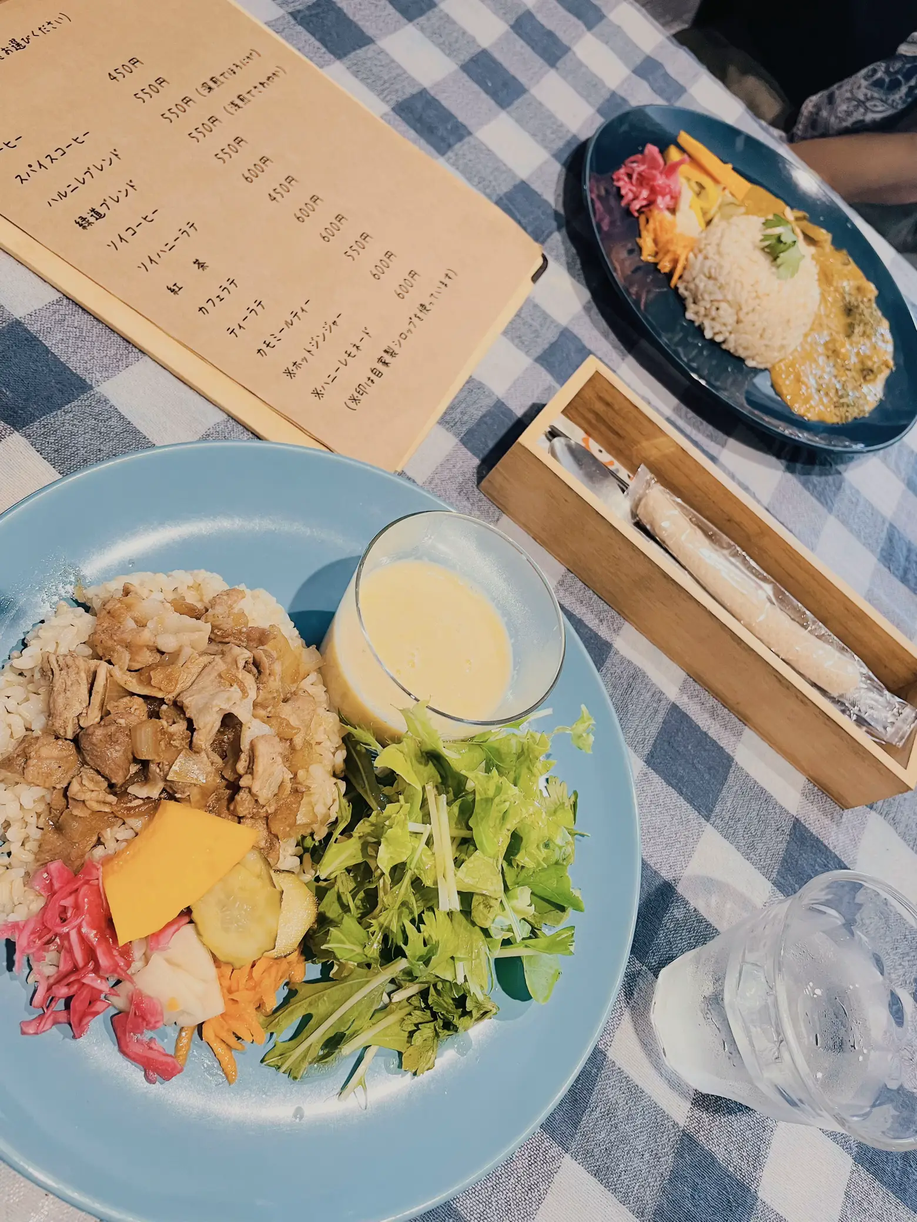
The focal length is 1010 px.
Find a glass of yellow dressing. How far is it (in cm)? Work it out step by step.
Position in the image: (444, 630)
Endpoints: (322, 671), (552, 596)
Apparent size = √((552 − 322)² + (671 − 596)²) = 242 px
True size ≈ 8.9 cm
Depth = focal length × true size ÷ apparent size = 1010 × 8.9 ÷ 242 = 37.1 cm
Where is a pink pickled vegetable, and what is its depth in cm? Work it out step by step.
Position in the image: (141, 1046)
Endpoints: (131, 994), (163, 1080)
Apparent size = √((163 − 131)² + (1080 − 994)²) = 92 px
True size ≈ 2.7 cm
Depth = focal length × true size ÷ apparent size = 1010 × 2.7 ÷ 92 = 29.6 cm
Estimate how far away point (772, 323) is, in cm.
51.0
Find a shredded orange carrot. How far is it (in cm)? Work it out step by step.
Position in the image: (247, 1004)
Endpoints: (214, 1055), (294, 951)
Apparent size = √((294 − 214)² + (1055 − 951)²) = 131 px
True size ≈ 4.1 cm
Depth = focal length × true size ÷ apparent size = 1010 × 4.1 ÷ 131 = 31.6 cm
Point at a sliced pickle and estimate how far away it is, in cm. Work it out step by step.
Position in the image: (240, 913)
Endpoints: (225, 962), (258, 852)
Apparent size = √((258 − 225)² + (962 − 852)²) = 115 px
True size ≈ 3.5 cm
Depth = focal length × true size ÷ apparent size = 1010 × 3.5 ÷ 115 = 30.7 cm
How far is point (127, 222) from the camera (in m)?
0.399
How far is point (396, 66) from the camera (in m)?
0.522
